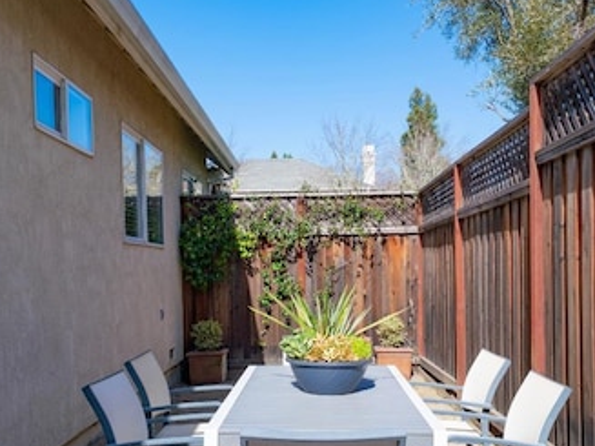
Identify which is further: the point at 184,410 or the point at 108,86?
the point at 108,86

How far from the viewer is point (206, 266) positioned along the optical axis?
807 cm

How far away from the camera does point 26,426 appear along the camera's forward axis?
3617 millimetres

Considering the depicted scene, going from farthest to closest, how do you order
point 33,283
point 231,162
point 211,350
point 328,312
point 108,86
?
point 231,162 → point 211,350 → point 108,86 → point 33,283 → point 328,312

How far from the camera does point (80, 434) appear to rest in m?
4.53

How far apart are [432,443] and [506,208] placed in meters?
2.72

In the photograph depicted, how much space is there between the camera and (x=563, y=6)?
11.1 metres

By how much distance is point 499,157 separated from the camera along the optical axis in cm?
485

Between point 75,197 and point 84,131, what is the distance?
71cm

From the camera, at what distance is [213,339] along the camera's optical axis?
773cm

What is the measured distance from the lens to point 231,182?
1271cm

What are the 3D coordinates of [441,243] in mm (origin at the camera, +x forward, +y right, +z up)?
(6760, 1751, -259)

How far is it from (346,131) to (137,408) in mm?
18272

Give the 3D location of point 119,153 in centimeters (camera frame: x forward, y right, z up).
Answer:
(607, -186, 70)

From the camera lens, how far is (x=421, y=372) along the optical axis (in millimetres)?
7351

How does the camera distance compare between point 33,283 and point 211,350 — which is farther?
point 211,350

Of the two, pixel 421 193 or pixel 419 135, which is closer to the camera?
pixel 421 193

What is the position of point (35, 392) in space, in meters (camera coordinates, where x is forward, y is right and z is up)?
(3.78, -1.76, -1.15)

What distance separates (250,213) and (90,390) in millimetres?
5638

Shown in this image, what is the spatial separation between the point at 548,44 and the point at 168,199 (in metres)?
7.80

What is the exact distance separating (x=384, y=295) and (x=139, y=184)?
12.1ft

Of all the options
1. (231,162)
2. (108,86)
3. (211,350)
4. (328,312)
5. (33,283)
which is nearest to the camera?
(328,312)

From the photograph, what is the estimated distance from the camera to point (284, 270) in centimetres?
807
